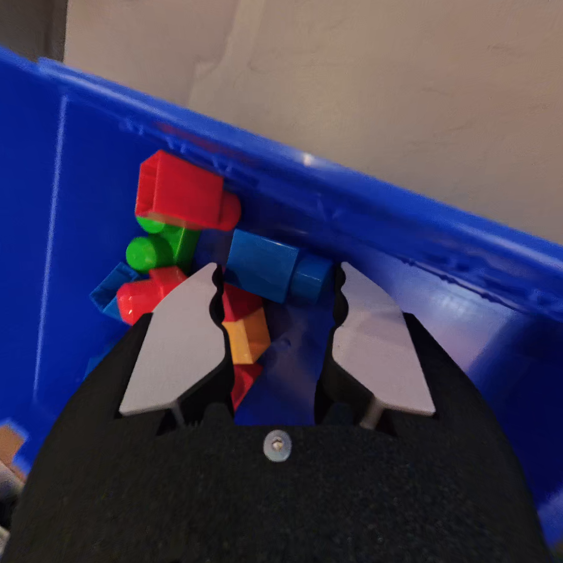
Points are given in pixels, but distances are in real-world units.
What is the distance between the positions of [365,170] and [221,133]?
0.361ft

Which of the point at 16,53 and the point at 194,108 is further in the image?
the point at 16,53

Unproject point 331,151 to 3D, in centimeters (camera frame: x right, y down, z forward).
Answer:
(3.2, -8.3, 15.0)

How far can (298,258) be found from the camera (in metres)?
0.12

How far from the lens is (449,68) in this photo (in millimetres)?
125

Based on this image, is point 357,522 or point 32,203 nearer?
point 357,522

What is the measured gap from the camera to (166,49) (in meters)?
0.17

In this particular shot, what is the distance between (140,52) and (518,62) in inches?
9.55

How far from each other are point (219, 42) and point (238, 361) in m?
0.22

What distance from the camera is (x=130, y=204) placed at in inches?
6.53

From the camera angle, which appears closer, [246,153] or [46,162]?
[246,153]

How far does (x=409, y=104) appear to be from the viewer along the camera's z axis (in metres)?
0.13

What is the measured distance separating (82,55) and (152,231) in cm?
17.7

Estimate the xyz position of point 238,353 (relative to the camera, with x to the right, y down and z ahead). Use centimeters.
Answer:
(-2.9, 4.8, 15.9)

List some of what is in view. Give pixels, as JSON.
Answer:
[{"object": "bin", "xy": [396, 219]}]

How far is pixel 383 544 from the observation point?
0.04m

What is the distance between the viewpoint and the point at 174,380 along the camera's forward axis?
0.216ft

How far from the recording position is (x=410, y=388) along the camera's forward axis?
0.209ft
